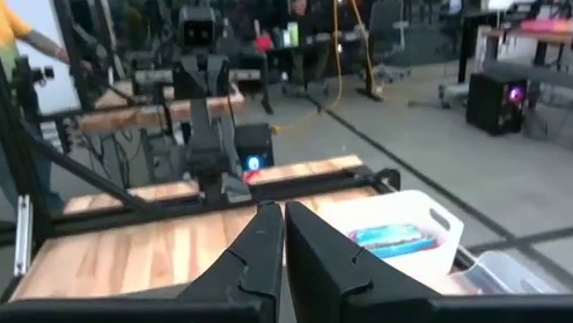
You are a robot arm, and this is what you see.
From the camera, how far is the blue bar at (389, 236)? Answer in m. A rough figure will do. 0.7
The spot at pixel (278, 86) and the spot at pixel (21, 144): which of them is farther from the lens? spot at pixel (278, 86)
From the camera, how far is the spot at pixel (355, 9)? Answer in m. A rough figure will do. 4.7
What's the camera depth reading for the spot at pixel (322, 80)? Answer in m. A rough figure will do. 5.1
